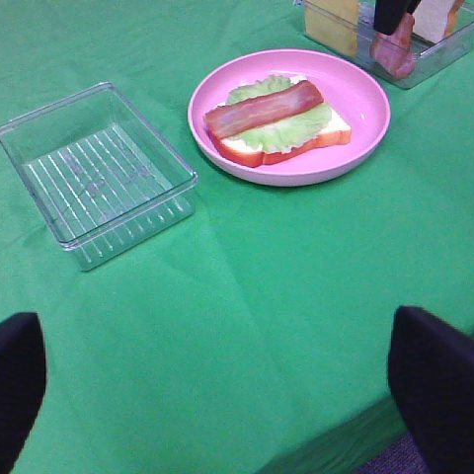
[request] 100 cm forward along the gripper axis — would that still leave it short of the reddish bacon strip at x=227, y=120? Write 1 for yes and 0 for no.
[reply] 0
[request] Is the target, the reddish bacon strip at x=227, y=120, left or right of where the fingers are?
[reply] right
